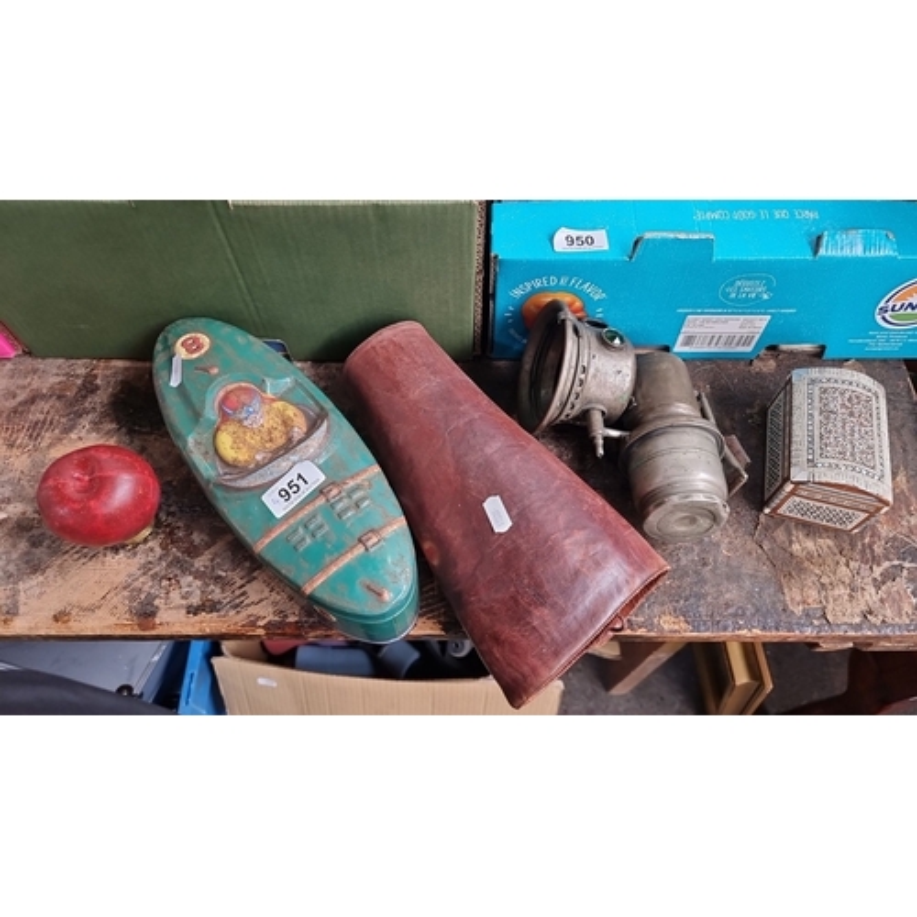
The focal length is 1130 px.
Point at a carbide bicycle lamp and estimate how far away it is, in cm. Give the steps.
Position in the image: (644, 413)
Edges: (536, 321), (727, 518)
Apparent span = √((727 - 536)² + (518 - 321)²) = 274 px
Physical span ≈ 18.4 cm
Distance from the camera = focal length · physical span / apparent span = 1130 · 18.4 / 274 = 75.9 cm
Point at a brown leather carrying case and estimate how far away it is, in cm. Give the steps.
Position in the image: (453, 527)
Edges: (369, 340), (589, 644)
Apparent span = √((589 - 369)² + (644 - 340)²) = 375 px
Physical span ≈ 24.2 cm
Distance from the camera = focal length · physical span / apparent span = 1130 · 24.2 / 375 = 72.9 cm
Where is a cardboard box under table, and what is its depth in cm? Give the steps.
Position in the image: (354, 696)
Edges: (219, 681), (556, 707)
Apparent span = √((556 - 219)² + (707 - 681)²) = 338 px
Physical span ≈ 28.3 cm
Distance from the camera = focal length · physical span / apparent span = 1130 · 28.3 / 338 = 94.6 cm
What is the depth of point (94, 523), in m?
0.726
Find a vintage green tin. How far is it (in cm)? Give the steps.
Position in the image: (288, 475)
Edges: (171, 325), (409, 629)
Apparent span = √((409 - 171)² + (629 - 325)²) = 386 px
Physical span ≈ 25.3 cm
Distance from the camera = focal length · physical span / apparent span = 1130 · 25.3 / 386 = 74.1 cm
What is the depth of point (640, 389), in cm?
78.2
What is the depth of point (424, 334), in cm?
80.6
